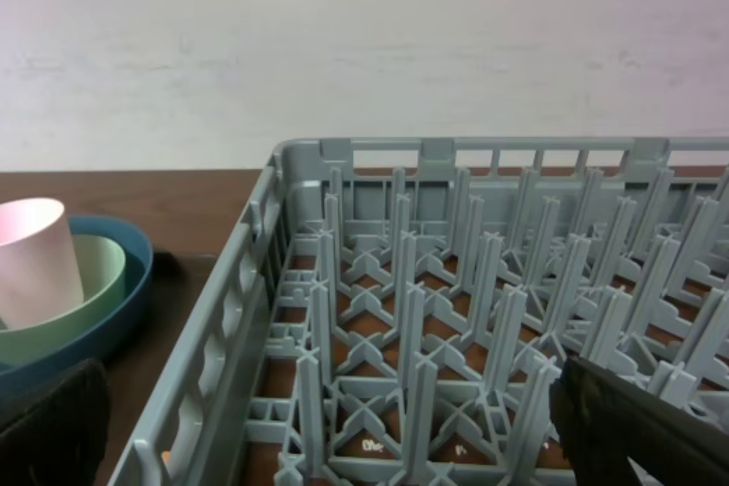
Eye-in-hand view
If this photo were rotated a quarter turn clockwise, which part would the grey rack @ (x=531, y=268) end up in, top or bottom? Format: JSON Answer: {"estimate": "bottom"}
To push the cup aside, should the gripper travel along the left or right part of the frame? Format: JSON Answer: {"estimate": "left"}
